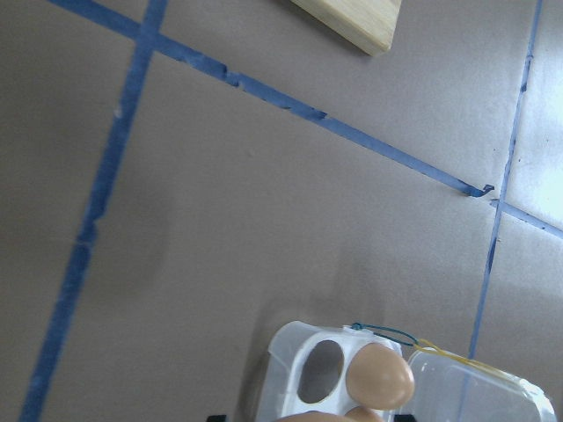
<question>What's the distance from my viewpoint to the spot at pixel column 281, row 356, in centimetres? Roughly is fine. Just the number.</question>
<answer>27</answer>
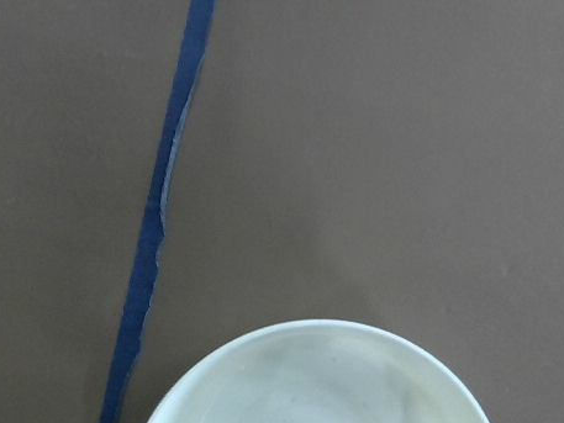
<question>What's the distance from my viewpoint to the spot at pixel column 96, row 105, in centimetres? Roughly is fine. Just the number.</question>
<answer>22</answer>
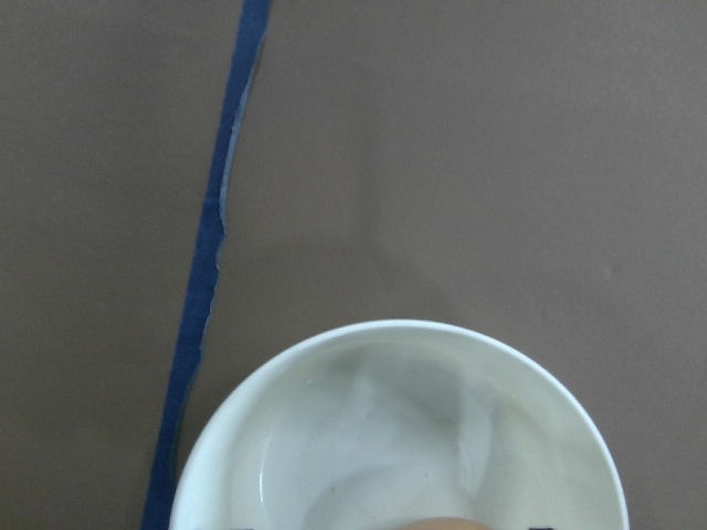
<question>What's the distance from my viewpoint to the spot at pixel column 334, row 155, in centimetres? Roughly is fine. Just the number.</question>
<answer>18</answer>
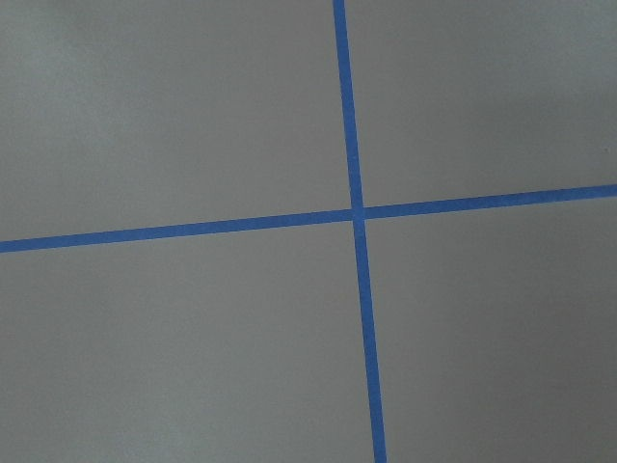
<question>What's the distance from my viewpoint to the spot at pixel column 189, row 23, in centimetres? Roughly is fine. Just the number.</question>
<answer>39</answer>
